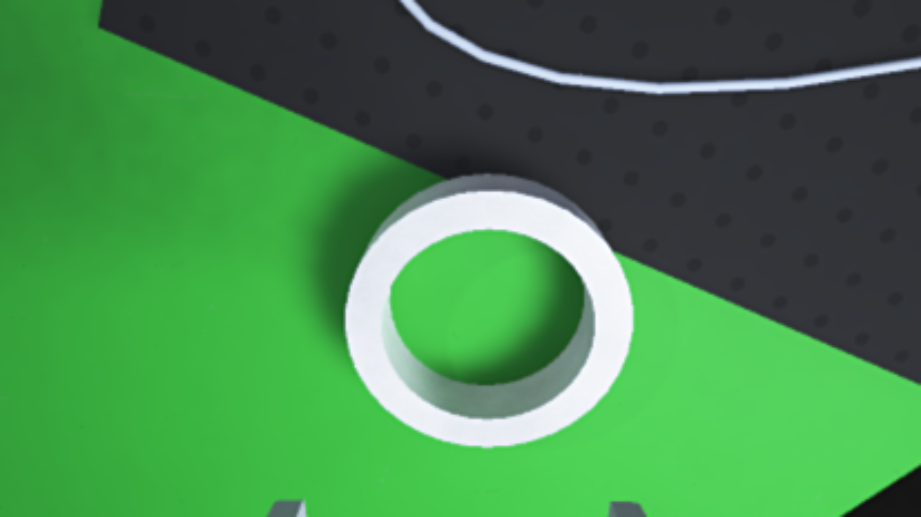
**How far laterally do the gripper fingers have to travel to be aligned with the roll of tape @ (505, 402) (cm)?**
1.9 to the right

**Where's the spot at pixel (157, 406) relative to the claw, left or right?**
left

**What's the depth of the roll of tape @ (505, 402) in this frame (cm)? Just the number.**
24.1

